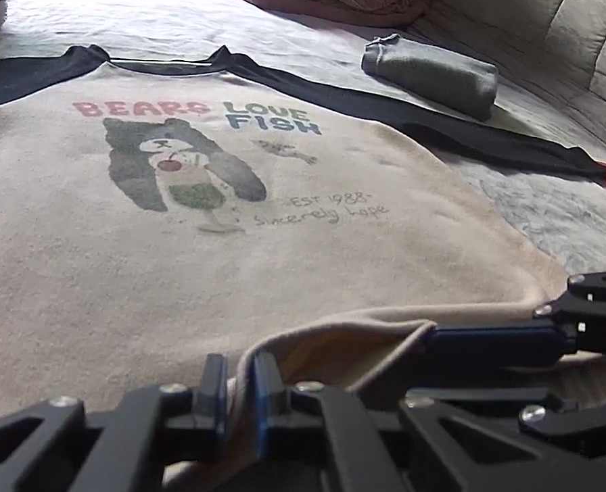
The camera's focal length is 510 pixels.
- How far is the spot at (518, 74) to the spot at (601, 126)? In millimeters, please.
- 239 mm.
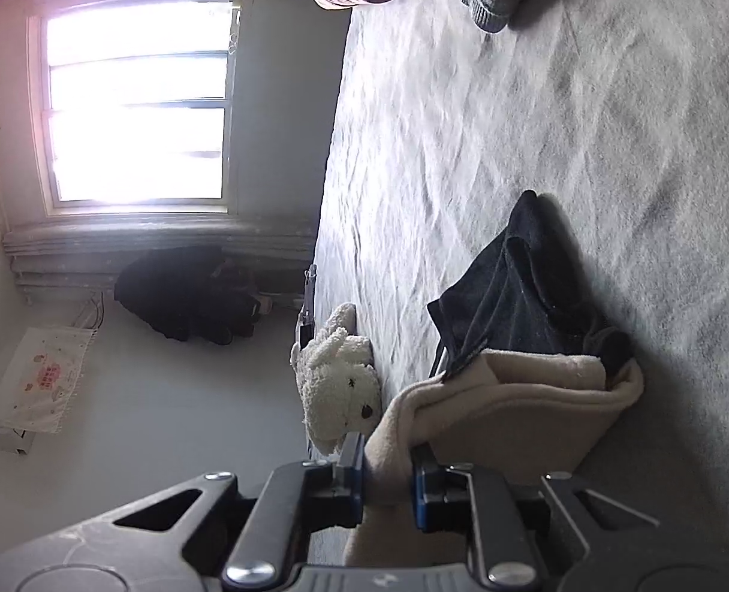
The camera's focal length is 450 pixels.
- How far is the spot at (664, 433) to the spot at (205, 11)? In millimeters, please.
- 2729 mm.
